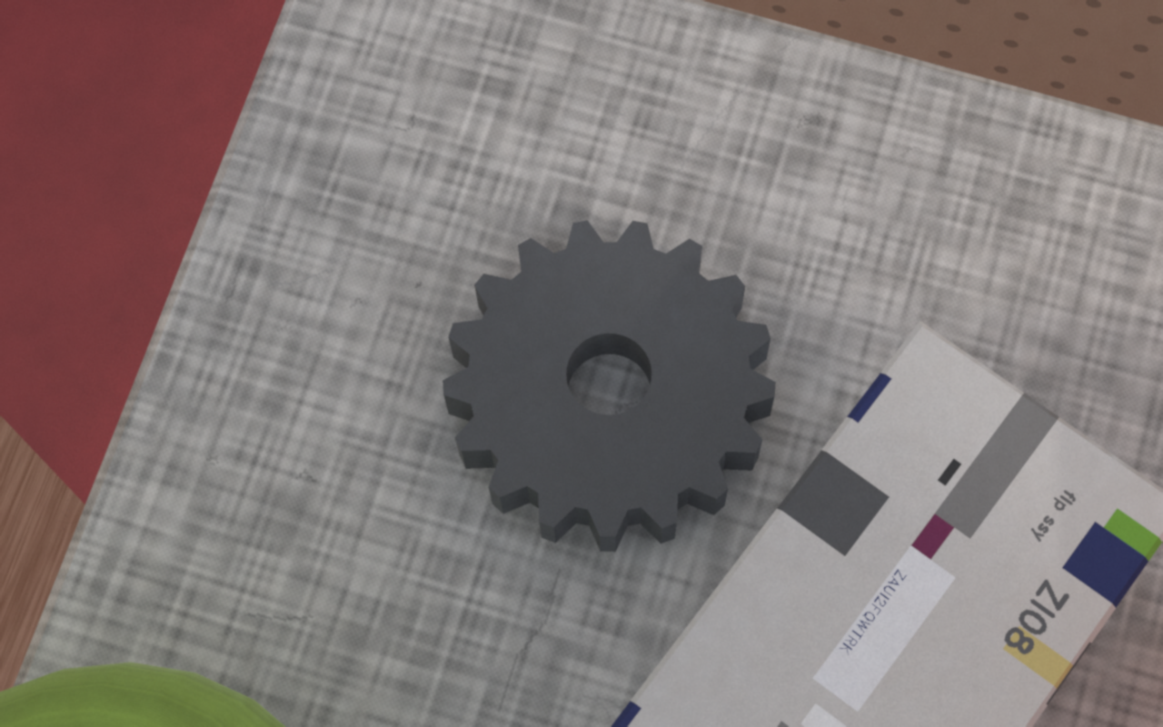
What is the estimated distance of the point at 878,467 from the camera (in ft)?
0.964

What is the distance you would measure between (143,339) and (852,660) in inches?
38.29

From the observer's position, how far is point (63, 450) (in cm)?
119.5

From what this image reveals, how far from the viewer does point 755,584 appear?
11.38 inches

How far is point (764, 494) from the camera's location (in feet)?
1.092

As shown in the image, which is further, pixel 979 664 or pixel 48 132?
pixel 48 132

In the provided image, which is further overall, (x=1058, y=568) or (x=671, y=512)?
(x=671, y=512)

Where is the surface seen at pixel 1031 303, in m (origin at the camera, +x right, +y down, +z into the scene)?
(0.071, -0.010, 0.342)

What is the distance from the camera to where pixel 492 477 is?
0.324 meters

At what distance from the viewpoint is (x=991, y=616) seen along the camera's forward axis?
0.942 ft

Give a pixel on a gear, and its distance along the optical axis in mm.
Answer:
[634,443], 325 mm

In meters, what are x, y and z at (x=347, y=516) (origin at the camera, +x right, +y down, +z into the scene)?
(-0.036, 0.024, 0.333)

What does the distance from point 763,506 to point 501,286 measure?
0.173ft

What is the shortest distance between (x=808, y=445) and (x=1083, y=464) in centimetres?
5.3

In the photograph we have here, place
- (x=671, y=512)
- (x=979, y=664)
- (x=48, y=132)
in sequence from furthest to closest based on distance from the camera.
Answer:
(x=48, y=132) > (x=671, y=512) > (x=979, y=664)

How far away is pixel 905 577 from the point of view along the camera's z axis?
28.9 centimetres

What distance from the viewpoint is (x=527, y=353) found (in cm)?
33.0
